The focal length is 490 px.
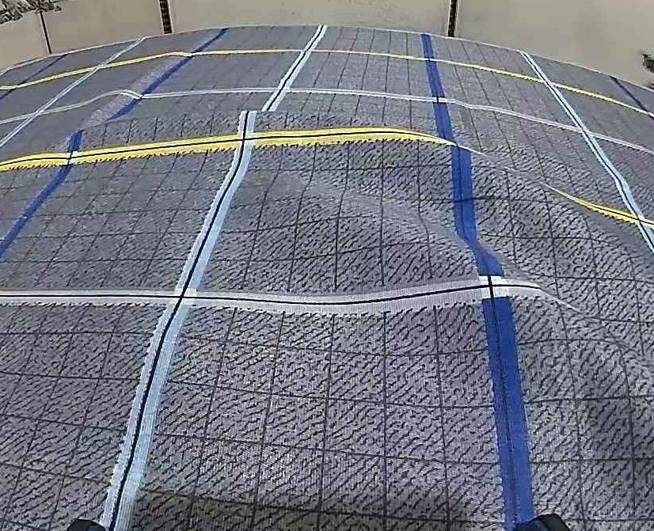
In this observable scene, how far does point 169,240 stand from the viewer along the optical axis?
0.622ft

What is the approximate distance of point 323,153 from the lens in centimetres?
22.9

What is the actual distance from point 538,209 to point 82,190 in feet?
0.702

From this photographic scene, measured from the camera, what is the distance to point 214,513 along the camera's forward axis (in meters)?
0.104

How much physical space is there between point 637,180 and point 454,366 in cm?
20.7

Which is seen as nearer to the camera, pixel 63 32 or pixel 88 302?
pixel 88 302

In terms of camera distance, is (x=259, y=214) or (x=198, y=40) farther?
(x=198, y=40)

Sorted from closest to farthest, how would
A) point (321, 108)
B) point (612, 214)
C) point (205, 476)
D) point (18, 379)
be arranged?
point (205, 476) < point (18, 379) < point (612, 214) < point (321, 108)

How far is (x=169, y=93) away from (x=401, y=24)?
1.823 ft

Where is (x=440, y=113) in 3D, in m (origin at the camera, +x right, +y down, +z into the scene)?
(0.070, -0.098, 0.292)

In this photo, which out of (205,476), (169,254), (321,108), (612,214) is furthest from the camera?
(321,108)

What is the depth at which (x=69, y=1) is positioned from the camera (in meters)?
0.884

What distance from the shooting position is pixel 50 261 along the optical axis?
7.21 inches

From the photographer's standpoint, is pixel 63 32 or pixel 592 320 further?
pixel 63 32

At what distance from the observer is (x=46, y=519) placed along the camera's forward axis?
3.94 inches

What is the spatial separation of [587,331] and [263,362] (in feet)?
0.318

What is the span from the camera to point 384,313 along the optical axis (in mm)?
153

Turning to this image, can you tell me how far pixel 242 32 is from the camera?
47.4 centimetres

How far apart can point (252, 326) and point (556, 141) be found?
231 millimetres

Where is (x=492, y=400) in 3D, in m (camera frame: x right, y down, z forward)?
(0.047, 0.037, 0.128)

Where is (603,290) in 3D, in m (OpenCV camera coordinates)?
(0.105, 0.004, 0.164)

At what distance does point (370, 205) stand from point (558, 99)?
0.251 meters

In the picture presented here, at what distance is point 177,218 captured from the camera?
0.202m
